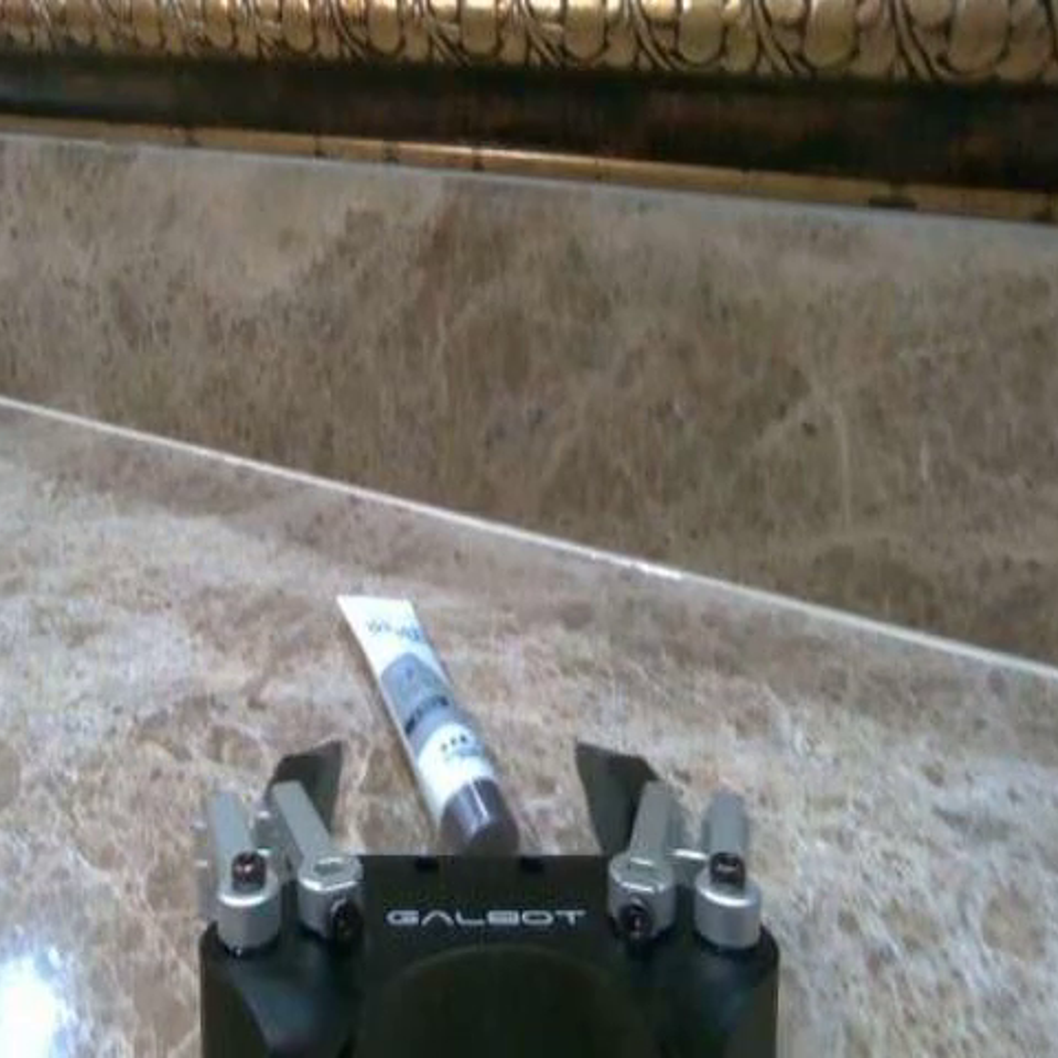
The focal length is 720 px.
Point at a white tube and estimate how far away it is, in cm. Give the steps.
Pixel: (413, 684)
Edges: (401, 735), (464, 708)
Apparent size = √((464 − 401)² + (735 − 708)²) = 69 px
Actual size ≈ 2.2 cm
Distance from the camera = focal length × actual size ÷ apparent size = 720 × 2.2 ÷ 69 = 23.0 cm
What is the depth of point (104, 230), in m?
0.381
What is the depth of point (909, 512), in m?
0.273
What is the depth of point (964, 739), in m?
0.251
